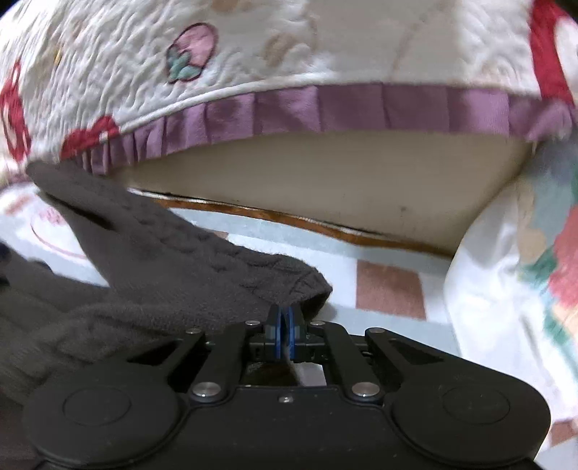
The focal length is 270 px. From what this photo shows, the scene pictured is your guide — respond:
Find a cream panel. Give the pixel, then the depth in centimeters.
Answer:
(325, 181), 27.2 centimeters

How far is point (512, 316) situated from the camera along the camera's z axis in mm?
225

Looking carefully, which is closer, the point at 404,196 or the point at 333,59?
the point at 333,59

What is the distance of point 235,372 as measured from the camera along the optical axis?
0.210ft

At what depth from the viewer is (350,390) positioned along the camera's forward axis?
56 millimetres

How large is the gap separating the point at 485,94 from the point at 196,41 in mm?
286

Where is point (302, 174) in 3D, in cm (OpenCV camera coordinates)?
(1.9, -8.2, 27.3)

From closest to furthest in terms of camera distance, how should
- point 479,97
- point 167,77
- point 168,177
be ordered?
1. point 479,97
2. point 167,77
3. point 168,177

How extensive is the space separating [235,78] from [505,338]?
392 millimetres

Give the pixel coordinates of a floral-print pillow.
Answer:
(524,271)

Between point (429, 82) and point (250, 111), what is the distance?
171 mm

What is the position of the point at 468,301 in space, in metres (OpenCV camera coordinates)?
(0.201, 0.052, 0.246)

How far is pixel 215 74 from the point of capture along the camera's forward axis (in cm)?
22.8

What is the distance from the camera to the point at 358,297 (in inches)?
10.18

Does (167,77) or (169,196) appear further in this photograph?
(169,196)

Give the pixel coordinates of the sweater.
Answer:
[173, 275]

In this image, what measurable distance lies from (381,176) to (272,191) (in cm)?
11.8

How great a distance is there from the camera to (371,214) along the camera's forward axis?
11.28 inches

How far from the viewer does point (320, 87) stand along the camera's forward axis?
0.696ft

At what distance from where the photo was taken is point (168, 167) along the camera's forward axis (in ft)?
0.994
